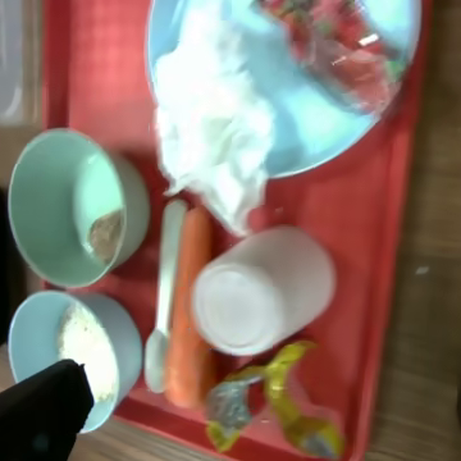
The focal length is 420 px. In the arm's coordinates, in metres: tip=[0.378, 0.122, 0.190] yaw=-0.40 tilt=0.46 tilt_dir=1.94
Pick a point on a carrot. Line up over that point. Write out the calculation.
Carrot: at (188, 365)
Spot straight below the gripper: (365, 254)
Gap right in the image ≈ -0.122 m
Gap up in the image ≈ -0.086 m
Image right, in the arm's axes = (cos(yaw), sin(yaw)) = (cos(-0.40), sin(-0.40)) = (0.921, -0.389)
Image up, in the arm's axes = (-sin(yaw), cos(yaw)) = (0.389, 0.921)
Move = gap right × image right + gap up × image up = -0.122 × (0.921, -0.389) + (-0.086) × (0.389, 0.921) = (-0.146, -0.032) m
Goal = tip + move = (0.378, 0.122) + (-0.146, -0.032) = (0.232, 0.090) m
Length of the move = √((-0.146)² + (-0.032)²) = 0.149 m
Already lined up (within 0.02 m)? 0.149 ≥ 0.02, so no
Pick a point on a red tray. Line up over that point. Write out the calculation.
Red tray: at (339, 200)
Spot straight below the gripper: (365, 254)
Gap right in the image ≈ -0.019 m
Gap up in the image ≈ 0.037 m
Image right, in the arm's axes = (cos(yaw), sin(yaw)) = (cos(-0.40), sin(-0.40)) = (0.921, -0.389)
Image up, in the arm's axes = (-sin(yaw), cos(yaw)) = (0.389, 0.921)
Move = gap right × image right + gap up × image up = -0.019 × (0.921, -0.389) + 0.037 × (0.389, 0.921) = (-0.003, 0.041) m
Goal = tip + move = (0.378, 0.122) + (-0.003, 0.041) = (0.375, 0.163) m
Length of the move = √((-0.003)² + 0.041²) = 0.041 m
Already lined up (within 0.02 m)? 0.041 ≥ 0.02, so no
